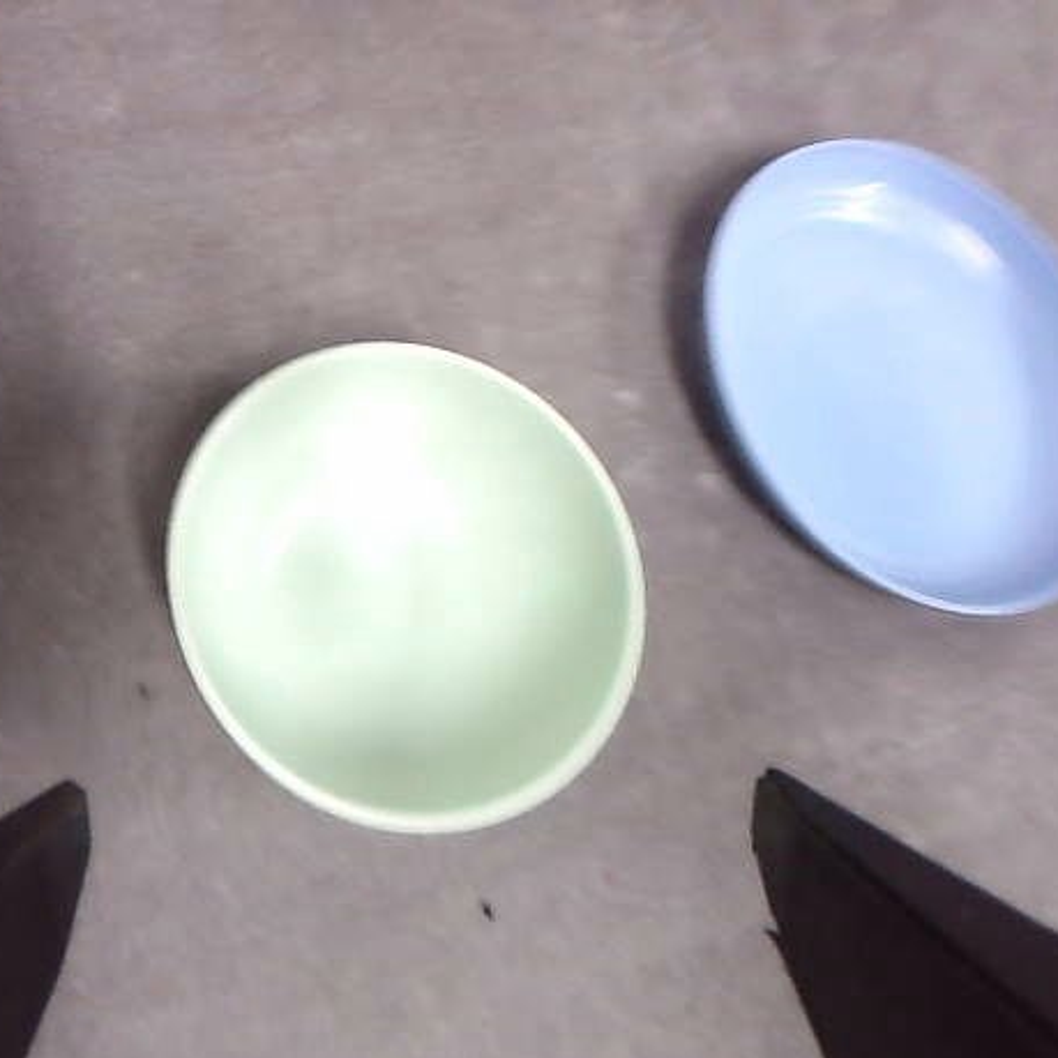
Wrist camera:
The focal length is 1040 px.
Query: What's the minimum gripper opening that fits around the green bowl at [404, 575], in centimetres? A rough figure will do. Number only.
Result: 14
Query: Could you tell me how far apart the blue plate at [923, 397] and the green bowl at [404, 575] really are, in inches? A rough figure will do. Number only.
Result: 10
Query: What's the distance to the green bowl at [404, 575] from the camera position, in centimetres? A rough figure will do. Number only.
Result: 34
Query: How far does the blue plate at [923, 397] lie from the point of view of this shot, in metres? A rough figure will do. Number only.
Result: 0.43
